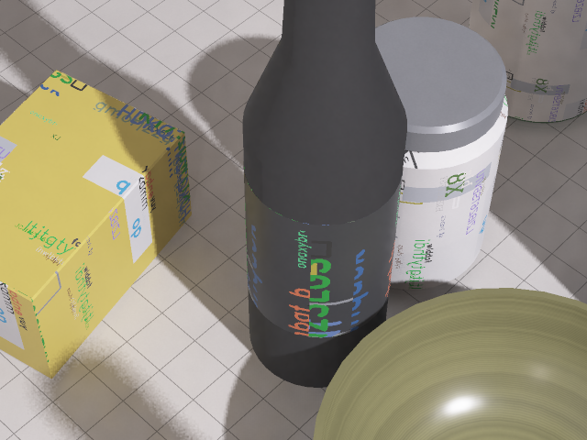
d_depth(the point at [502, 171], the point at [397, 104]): 17.7 centimeters
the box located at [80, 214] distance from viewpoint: 55.9 centimeters
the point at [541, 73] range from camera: 64.1 centimeters
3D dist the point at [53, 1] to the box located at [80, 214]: 20.7 centimeters
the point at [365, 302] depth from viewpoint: 53.8 centimeters
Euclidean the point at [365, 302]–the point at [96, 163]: 13.2 centimeters
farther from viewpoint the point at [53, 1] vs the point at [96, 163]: the point at [53, 1]
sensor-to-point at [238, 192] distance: 64.5 centimeters
